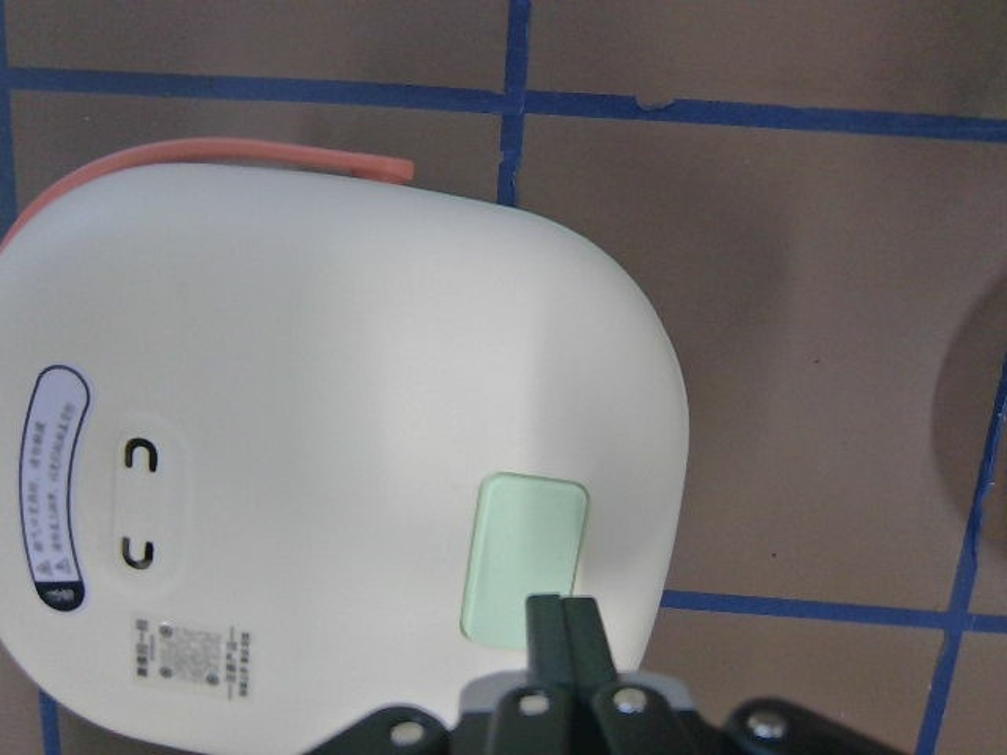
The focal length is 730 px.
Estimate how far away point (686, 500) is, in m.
0.36
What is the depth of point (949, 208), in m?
0.33
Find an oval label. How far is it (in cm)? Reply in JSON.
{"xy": [52, 489], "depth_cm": 17.4}
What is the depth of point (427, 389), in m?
0.17
